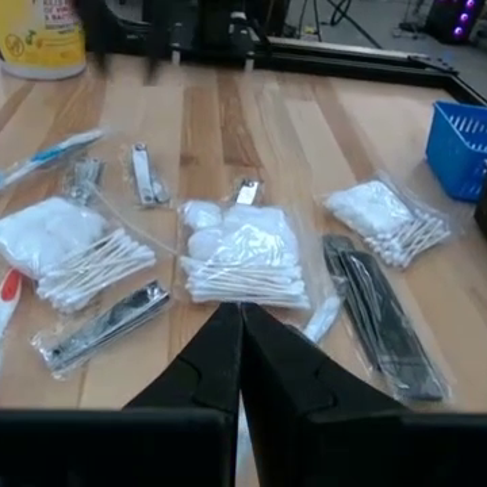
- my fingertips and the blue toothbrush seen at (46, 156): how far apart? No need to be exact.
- 33 centimeters in a straight line.
